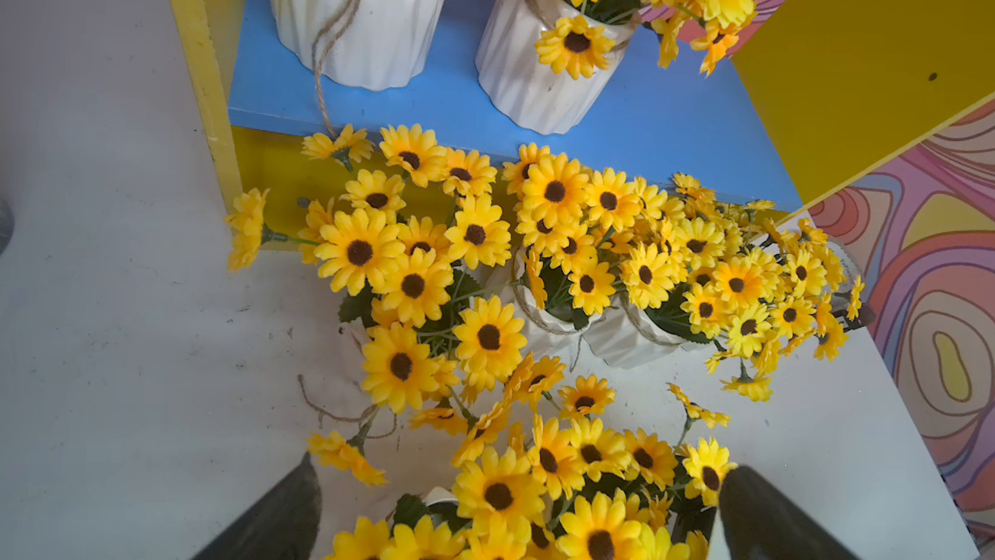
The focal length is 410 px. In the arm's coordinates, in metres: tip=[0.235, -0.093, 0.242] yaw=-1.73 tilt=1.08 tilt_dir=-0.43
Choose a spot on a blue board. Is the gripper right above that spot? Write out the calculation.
Blue board: pixel (667, 122)
Where the gripper would land: (368, 511)
Gap right in the picture ≈ 0.189 m
Gap up in the picture ≈ 0.284 m
Picture right, in the arm's axes = (cos(yaw), sin(yaw)) = (cos(-1.73), sin(-1.73)) = (-0.159, -0.987)
Picture up, in the arm's axes = (-sin(yaw), cos(yaw)) = (0.987, -0.159)
Move = gap right · picture right + gap up · picture up = 0.189 · (-0.159, -0.987) + 0.284 · (0.987, -0.159) = (0.250, -0.232) m
Target = tip + move = (0.235, -0.093) + (0.250, -0.232) = (0.485, -0.325) m
Length of the move = √(0.250² + (-0.232)²) = 0.341 m
Lined up (within 0.02 m)? 0.341 ≥ 0.02, so no
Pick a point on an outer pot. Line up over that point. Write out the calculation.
Outer pot: pixel (375, 58)
Where the gripper would land: (368, 511)
Gap right in the picture ≈ -0.056 m
Gap up in the picture ≈ 0.199 m
Picture right, in the arm's axes = (cos(yaw), sin(yaw)) = (cos(-1.73), sin(-1.73)) = (-0.159, -0.987)
Picture up, in the arm's axes = (-sin(yaw), cos(yaw)) = (0.987, -0.159)
Move = gap right · picture right + gap up · picture up = -0.056 · (-0.159, -0.987) + 0.199 · (0.987, -0.159) = (0.205, 0.024) m
Target = tip + move = (0.235, -0.093) + (0.205, 0.024) = (0.440, -0.069) m
Length of the move = √(0.205² + 0.024²) = 0.206 m
Already lined up (within 0.02 m)? 0.206 ≥ 0.02, so no
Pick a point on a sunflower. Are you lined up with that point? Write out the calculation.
Sunflower: pixel (602, 550)
Where the gripper would land: (368, 511)
Gap right in the picture ≈ 0.079 m
Gap up in the picture ≈ -0.017 m
Picture right, in the arm's axes = (cos(yaw), sin(yaw)) = (cos(-1.73), sin(-1.73)) = (-0.159, -0.987)
Picture up, in the arm's axes = (-sin(yaw), cos(yaw)) = (0.987, -0.159)
Move = gap right · picture right + gap up · picture up = 0.079 · (-0.159, -0.987) + (-0.017) · (0.987, -0.159) = (-0.029, -0.075) m
Target = tip + move = (0.235, -0.093) + (-0.029, -0.075) = (0.206, -0.168) m
Length of the move = √((-0.029)² + (-0.075)²) = 0.080 m
Lined up (within 0.02 m)? 0.080 ≥ 0.02, so no
